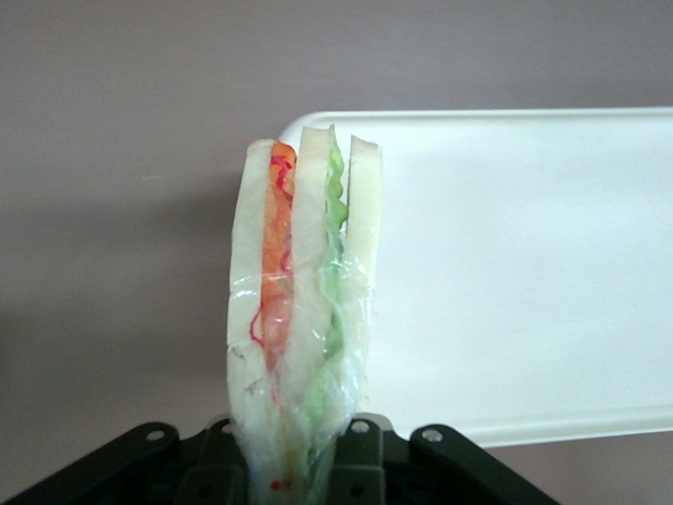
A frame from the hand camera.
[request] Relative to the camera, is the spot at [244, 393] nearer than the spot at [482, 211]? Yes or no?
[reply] yes
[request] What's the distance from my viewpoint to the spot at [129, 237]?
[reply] 290mm
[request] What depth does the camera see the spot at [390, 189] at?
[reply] 291mm
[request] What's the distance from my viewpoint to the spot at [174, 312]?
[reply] 306mm
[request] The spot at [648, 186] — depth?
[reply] 307mm
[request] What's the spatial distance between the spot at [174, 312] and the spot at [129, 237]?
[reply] 61mm
